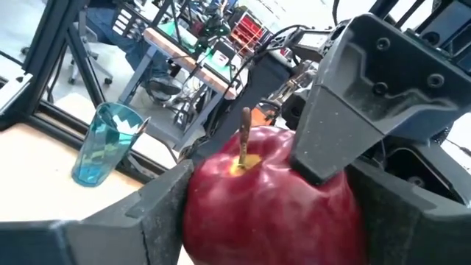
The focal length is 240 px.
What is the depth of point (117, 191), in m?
0.50
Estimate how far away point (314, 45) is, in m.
0.38
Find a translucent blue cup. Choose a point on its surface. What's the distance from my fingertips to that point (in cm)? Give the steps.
Where the fingertips would meet: at (257, 171), depth ≈ 10.9 cm
Translucent blue cup: at (113, 133), depth ≈ 40.1 cm
Ahead = object depth - fingertip depth = 40.1 - 10.9 = 29.2 cm
Right of the fingertips ≈ -21.3 cm
Down from the fingertips ≈ -1.4 cm
Distance = sqrt(ahead^2 + right^2 + down^2) = sqrt(29.2^2 + (-21.3)^2 + (-1.4)^2) = 36.2 cm
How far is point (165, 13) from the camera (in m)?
1.82
